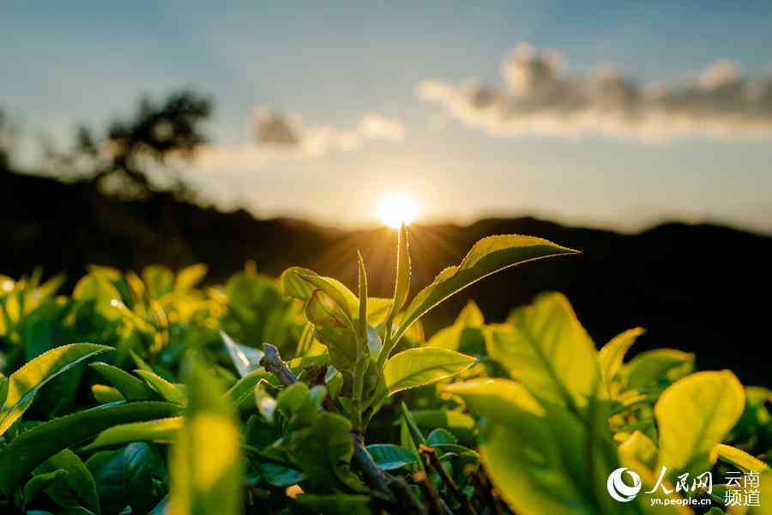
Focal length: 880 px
viewer distance to the twig at <358, 439> (millimetres): 258
measured depth of the surface at <367, 390> (millimetres): 280
camera range to the yellow-green leaf at <547, 352> (millimetres): 223
estimated 3D distance, the green leaf at <478, 269> to the twig at <358, 439> (millimetres): 64
depth to the green leaf at <478, 269> (millimetres): 273
est. distance the surface at <343, 351> to the yellow-green leaf at <547, 352> (millimetres): 83
the surface at <549, 313> depth from viewpoint (millimetres): 218
